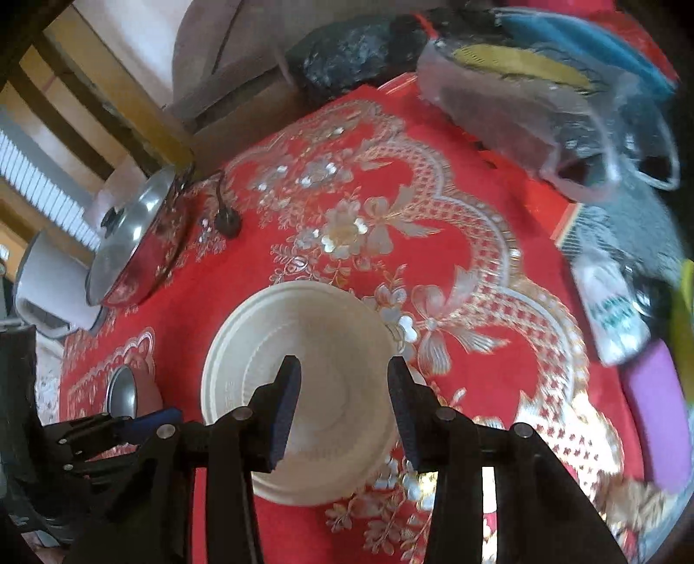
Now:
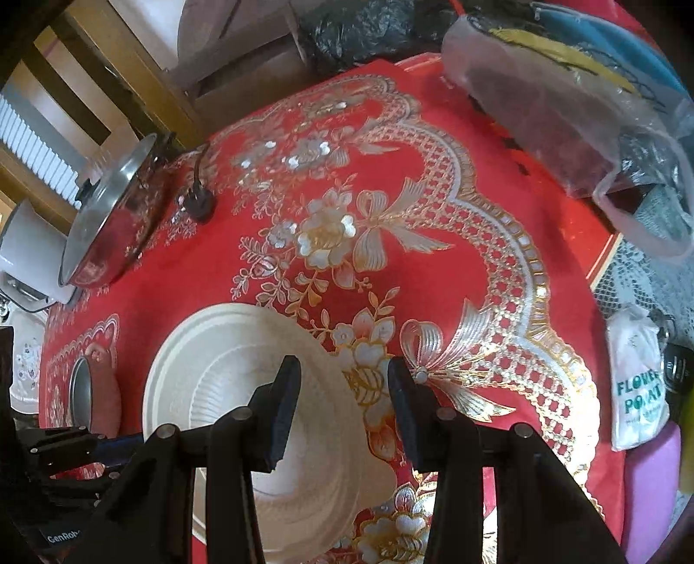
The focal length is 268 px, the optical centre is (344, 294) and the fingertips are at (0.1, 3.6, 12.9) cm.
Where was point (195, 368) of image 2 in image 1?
[244, 352]
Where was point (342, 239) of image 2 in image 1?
[357, 236]
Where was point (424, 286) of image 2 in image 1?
[424, 260]
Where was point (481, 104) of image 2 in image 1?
[452, 117]
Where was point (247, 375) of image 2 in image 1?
[290, 350]
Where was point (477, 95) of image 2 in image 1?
[448, 110]
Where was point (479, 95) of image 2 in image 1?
[451, 110]
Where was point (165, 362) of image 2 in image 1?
[218, 351]
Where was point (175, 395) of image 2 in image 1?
[229, 377]
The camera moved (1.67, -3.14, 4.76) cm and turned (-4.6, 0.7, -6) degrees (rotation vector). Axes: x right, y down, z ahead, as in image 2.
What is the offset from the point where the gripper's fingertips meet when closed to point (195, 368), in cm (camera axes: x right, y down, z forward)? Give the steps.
Match in image 1: (244, 352)
Lens distortion: too large to triangulate
Depth: about 14.9 cm
Right of the camera: about -9.6 cm
Down from the camera: about 4.8 cm
Offset = (right, down, depth) - fingertips = (-9.6, 4.8, 14.9) - (0.1, 3.6, 12.9) = (-9.7, 1.2, 2.0) cm
Is that point where the fingertips would close? no
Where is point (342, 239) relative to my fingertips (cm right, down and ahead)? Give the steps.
Match in image 1: (357, 236)
Lens distortion: small
Without the rotation = (357, 236) rotated by (4.6, -0.7, 6) degrees = (361, 215)
Disparity in y = 215 - 239 = -24 px
Pixels from centre = 215 - 294 = -79 px
Depth = (focal length * move down - pixels from centre * move ahead) / disparity = (268 * (-3.14) - (-79) * 4.76) / (-24) = (-841.52 - (-376.04)) / (-24) = -465.48 / (-24) = 19.4 cm
Right of the camera = (x - centre x) * depth / focal length = (342 - 344) * 19.4 / 268 = -0.1 cm
Down from the camera = (y - centre y) * depth / focal length = (239 - 294) * 19.4 / 268 = -4.0 cm
Offset = (right, down, depth) - fingertips = (-0.1, -4.0, 19.4) - (0.1, 3.6, 12.9) = (-0.2, -7.6, 6.5) cm
Is that point where the fingertips would close? no
